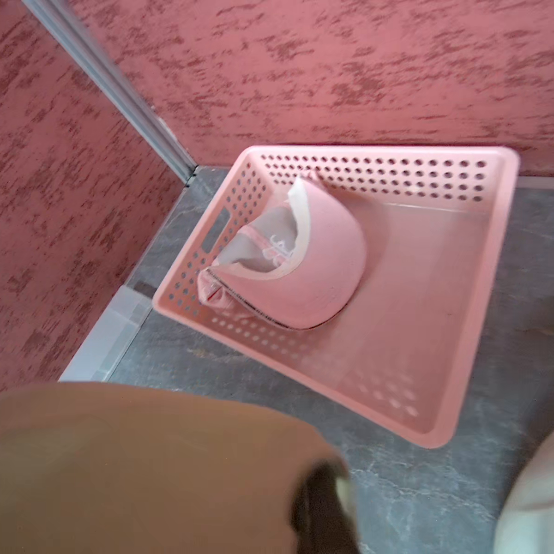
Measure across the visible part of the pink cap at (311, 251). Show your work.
Real size ≈ 15.6 cm
Endpoints: (253, 310), (350, 213)
Size in the image = sqrt((350 - 253)^2 + (310 - 213)^2) = 137 px
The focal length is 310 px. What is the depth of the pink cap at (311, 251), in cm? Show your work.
Depth = focal length * real size / size in the image = 310 * 15.6 / 137 = 35.3 cm
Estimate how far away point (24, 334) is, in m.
0.516
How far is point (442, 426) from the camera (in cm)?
20.7
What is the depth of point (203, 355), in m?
0.420
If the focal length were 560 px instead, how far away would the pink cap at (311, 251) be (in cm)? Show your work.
Depth = focal length * real size / size in the image = 560 * 15.6 / 137 = 63.8 cm
